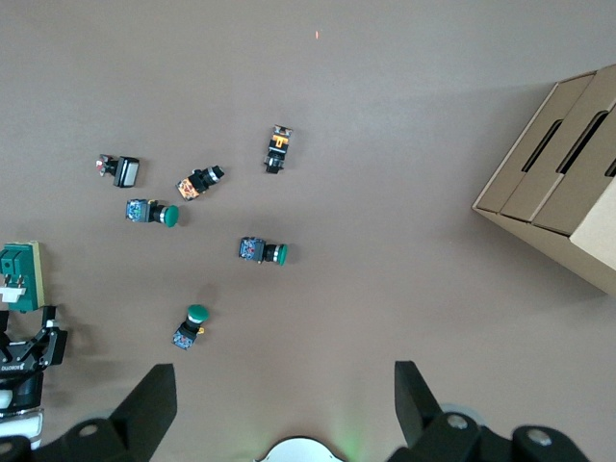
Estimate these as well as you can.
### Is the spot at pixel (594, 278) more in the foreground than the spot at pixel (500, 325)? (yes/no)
yes

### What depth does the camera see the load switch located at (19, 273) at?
around 24.9 inches

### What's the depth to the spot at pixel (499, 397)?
around 28.3 inches

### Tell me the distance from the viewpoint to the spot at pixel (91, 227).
around 25.8 inches

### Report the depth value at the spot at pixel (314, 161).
around 24.8 inches

